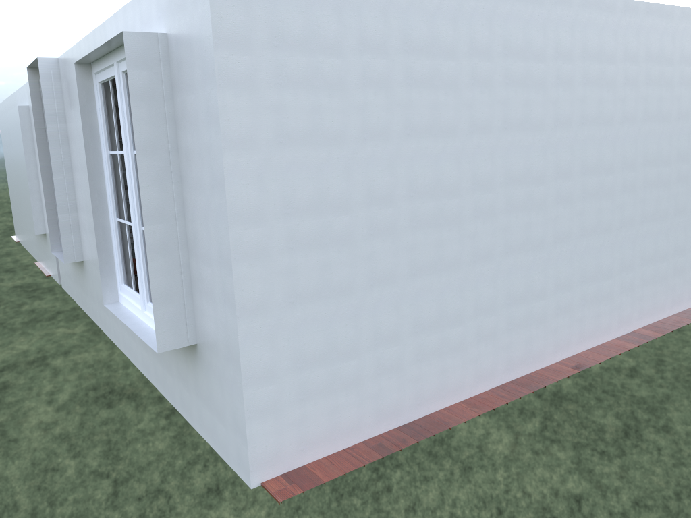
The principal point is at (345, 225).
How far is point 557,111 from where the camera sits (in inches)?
186

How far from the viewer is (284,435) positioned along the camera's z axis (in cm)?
358

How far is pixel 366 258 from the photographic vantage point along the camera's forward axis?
12.5 ft

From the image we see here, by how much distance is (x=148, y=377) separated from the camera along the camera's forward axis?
17.0ft

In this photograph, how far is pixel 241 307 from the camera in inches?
131

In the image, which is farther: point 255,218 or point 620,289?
point 620,289

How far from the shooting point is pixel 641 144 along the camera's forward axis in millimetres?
5435

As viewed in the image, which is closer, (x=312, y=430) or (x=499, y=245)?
(x=312, y=430)

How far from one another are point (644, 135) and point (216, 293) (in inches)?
164

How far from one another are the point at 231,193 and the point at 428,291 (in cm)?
161

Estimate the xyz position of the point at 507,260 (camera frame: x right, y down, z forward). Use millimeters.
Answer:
(1239, 263, 4561)

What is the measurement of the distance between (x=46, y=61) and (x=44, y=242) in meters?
4.12

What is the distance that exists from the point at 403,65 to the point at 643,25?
2784 mm

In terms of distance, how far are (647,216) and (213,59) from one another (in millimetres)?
4389

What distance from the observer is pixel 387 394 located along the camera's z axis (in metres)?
4.01

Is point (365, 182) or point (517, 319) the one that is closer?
point (365, 182)

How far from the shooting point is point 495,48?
4264mm

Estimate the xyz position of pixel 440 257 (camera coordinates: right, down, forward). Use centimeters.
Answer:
(66, 22, 416)

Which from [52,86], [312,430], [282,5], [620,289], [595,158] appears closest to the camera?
[282,5]

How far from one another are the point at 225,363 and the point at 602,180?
3.54 metres

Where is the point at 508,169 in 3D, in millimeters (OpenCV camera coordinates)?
(1218, -419, 4466)

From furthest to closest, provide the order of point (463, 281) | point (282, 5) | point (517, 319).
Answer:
point (517, 319)
point (463, 281)
point (282, 5)

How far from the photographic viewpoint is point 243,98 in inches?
127
